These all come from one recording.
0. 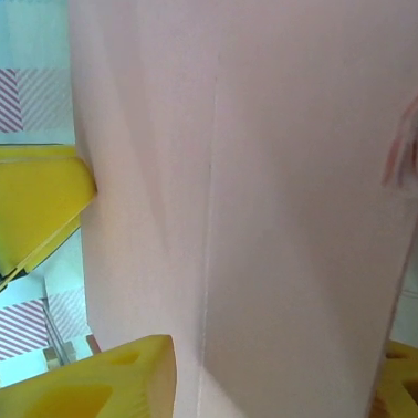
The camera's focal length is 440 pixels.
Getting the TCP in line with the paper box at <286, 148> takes zero centimetres to the right and five centimetres up.
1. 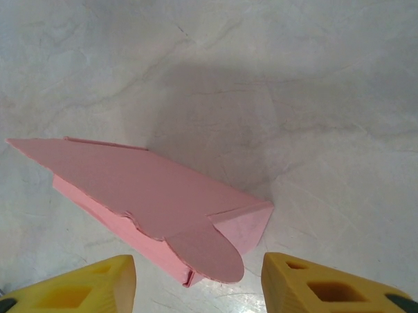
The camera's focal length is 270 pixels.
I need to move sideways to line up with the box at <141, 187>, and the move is three centimetres to the left.
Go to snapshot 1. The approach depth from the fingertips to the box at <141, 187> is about eight centimetres.
